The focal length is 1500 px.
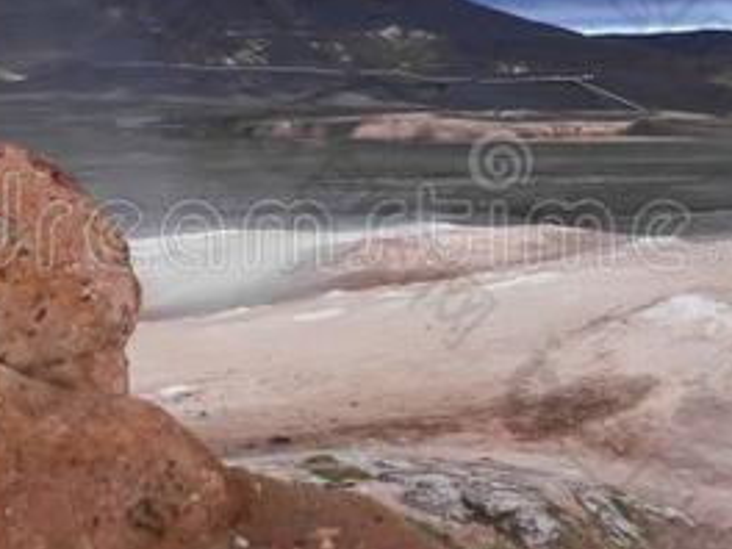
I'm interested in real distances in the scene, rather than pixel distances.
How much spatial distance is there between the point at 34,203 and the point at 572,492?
805 centimetres

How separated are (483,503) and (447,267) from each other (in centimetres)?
1581

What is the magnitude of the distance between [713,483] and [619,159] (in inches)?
2489

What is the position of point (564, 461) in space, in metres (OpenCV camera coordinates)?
(2.00, 1.89, 15.26)

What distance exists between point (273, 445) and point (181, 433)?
30.2ft

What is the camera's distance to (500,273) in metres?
25.8

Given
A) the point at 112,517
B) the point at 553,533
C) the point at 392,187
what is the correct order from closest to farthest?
the point at 112,517 → the point at 553,533 → the point at 392,187

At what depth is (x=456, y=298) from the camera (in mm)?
23079

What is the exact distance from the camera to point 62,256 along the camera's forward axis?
21.5 ft

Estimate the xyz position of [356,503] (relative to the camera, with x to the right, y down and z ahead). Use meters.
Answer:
(-0.04, 0.93, 6.15)

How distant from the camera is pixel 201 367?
65.4 ft

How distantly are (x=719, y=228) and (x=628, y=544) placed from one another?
3048cm

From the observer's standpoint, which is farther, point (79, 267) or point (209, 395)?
point (209, 395)

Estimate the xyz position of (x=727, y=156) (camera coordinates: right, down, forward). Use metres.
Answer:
(19.16, -6.24, 79.14)

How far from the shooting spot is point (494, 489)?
510 inches

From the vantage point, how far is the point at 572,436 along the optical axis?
1633 cm

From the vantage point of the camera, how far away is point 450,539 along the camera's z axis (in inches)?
470

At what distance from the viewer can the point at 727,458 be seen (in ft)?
52.7

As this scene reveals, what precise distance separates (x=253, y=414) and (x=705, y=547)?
5678mm

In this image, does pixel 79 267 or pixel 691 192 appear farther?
pixel 691 192

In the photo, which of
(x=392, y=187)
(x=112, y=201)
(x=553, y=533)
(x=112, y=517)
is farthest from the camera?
(x=392, y=187)

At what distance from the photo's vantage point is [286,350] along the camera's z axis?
812 inches
